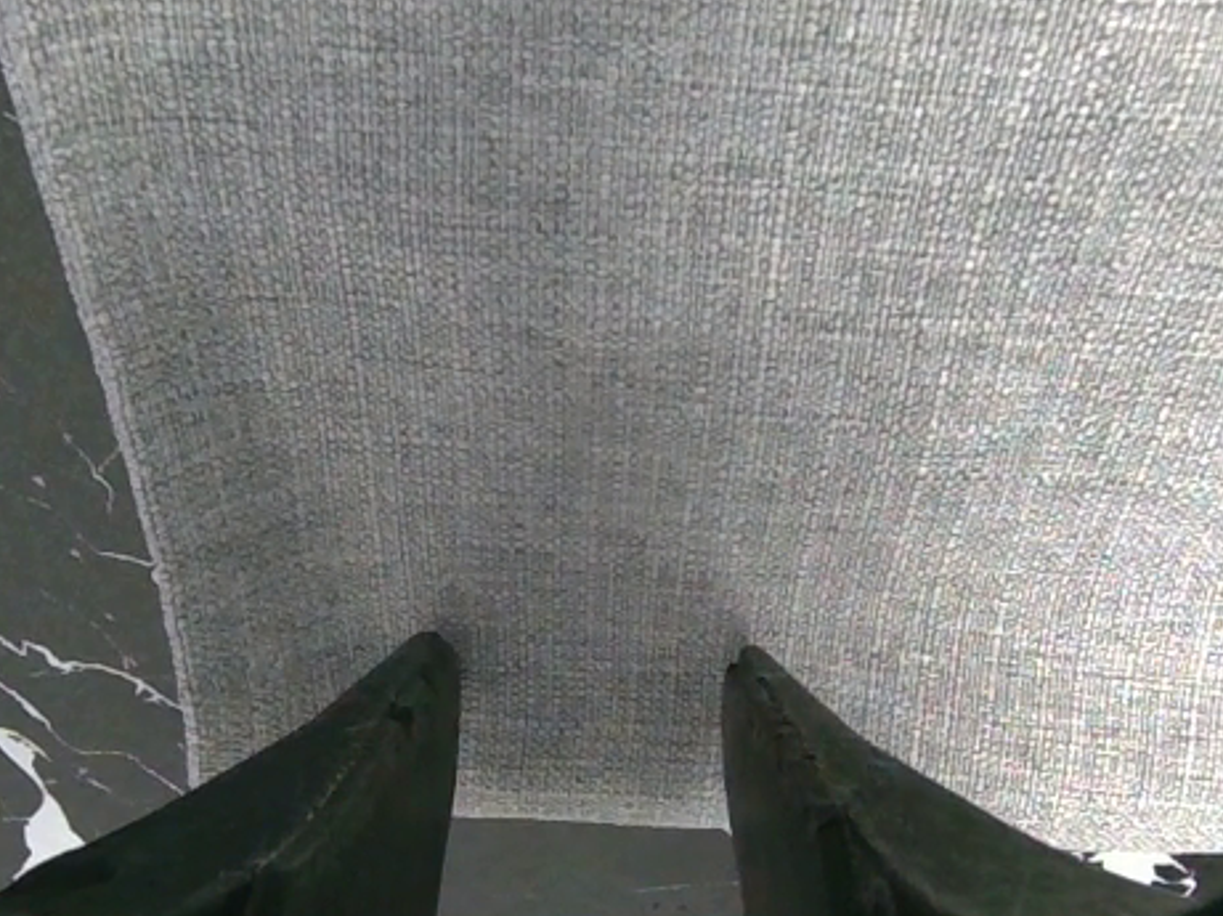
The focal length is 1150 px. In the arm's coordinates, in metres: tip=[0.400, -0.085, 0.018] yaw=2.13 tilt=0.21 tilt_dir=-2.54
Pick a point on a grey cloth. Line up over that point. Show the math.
Grey cloth: pixel (1017, 290)
Going straight down, the gripper lands at: (584, 655)
Offset right in the picture ≈ 0.045 m
Offset up in the picture ≈ 0.052 m
Picture right, in the arm's axes = (cos(yaw), sin(yaw)) = (cos(2.13), sin(2.13)) = (-0.531, 0.848)
Picture up, in the arm's axes = (-sin(yaw), cos(yaw)) = (-0.848, -0.531)
Move = offset right × picture right + offset up × picture up = 0.045 × (-0.531, 0.848) + 0.052 × (-0.848, -0.531) = (-0.068, 0.011) m
New position = tip + move = (0.400, -0.085) + (-0.068, 0.011) = (0.332, -0.074) m
Length of the move = √((-0.068)² + 0.011²) = 0.069 m
Lined up before the move (within 0.02 m)? 0.069 ≥ 0.02, so no
